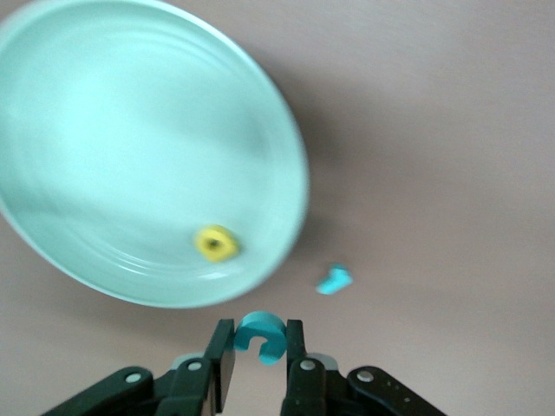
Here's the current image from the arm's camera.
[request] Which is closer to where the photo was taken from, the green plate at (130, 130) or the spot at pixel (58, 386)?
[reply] Should be the green plate at (130, 130).
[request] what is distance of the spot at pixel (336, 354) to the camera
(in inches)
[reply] I'd estimate 11.8 inches.
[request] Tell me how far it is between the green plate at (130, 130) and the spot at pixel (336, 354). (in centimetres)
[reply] 24.8 centimetres or so.
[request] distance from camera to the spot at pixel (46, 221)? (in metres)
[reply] The depth is 0.235 metres.
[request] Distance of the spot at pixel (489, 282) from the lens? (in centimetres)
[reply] It's about 25.5 centimetres away.
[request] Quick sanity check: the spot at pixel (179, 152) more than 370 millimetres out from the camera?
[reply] no
